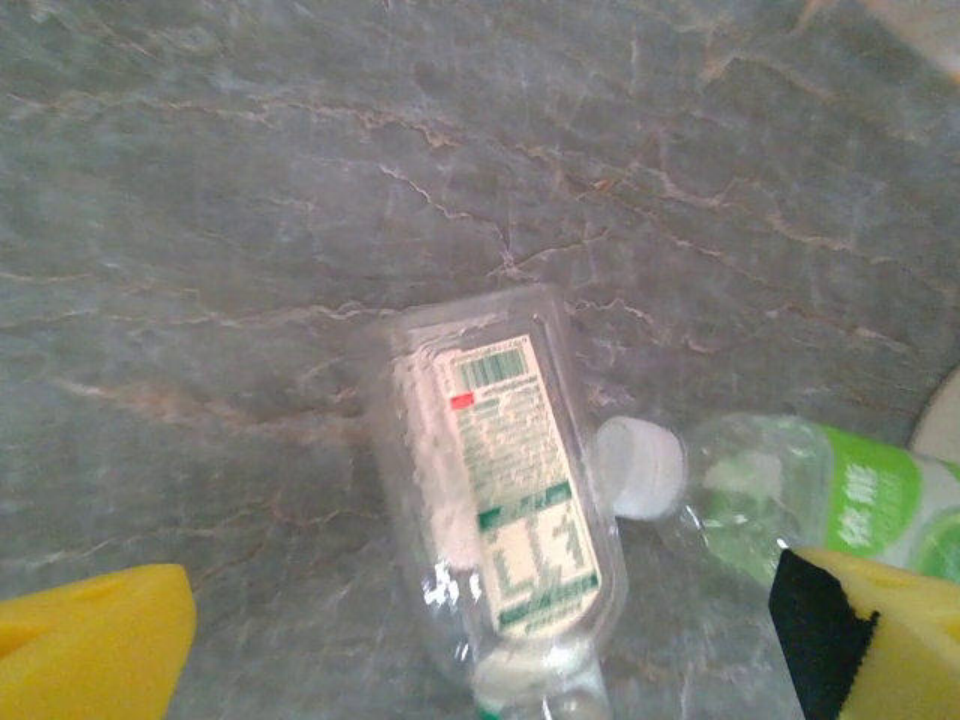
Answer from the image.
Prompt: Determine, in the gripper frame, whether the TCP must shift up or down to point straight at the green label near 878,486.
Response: Down

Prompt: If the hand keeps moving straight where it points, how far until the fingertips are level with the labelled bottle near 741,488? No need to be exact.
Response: 8 cm

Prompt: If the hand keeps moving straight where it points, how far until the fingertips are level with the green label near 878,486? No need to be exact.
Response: 9 cm

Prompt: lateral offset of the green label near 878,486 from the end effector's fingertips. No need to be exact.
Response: Right by 13 cm

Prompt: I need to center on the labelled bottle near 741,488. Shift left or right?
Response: Right

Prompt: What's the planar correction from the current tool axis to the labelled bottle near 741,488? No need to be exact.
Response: Right by 8 cm; down by 5 cm

